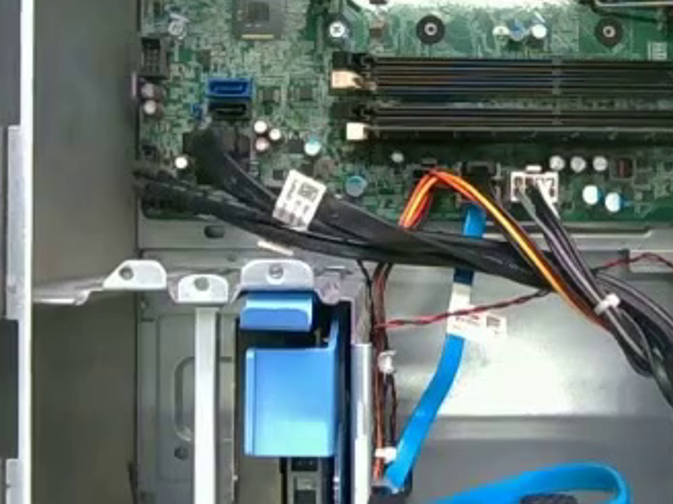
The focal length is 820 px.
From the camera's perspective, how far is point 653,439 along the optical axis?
35.0cm

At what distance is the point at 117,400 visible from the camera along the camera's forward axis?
0.333 metres

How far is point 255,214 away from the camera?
0.926 ft

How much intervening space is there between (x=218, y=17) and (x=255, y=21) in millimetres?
16

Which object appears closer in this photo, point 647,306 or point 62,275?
point 62,275

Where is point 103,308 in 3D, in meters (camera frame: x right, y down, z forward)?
(-0.086, 0.021, 0.315)

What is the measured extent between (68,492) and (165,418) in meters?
0.087

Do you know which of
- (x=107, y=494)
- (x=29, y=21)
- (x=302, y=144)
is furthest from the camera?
(x=302, y=144)

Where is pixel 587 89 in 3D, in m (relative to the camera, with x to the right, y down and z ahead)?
(0.103, -0.067, 0.323)

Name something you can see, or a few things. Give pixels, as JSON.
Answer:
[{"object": "blue ribbon cable", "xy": [565, 478]}]

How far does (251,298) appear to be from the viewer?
0.201m

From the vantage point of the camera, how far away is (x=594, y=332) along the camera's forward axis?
35.2 cm

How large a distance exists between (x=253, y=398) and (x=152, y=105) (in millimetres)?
173

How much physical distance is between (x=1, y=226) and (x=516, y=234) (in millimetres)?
166

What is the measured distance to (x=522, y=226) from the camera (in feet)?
0.987

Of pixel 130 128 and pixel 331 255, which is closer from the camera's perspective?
pixel 331 255

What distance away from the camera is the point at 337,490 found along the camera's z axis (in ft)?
0.681

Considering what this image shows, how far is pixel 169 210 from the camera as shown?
0.338 meters
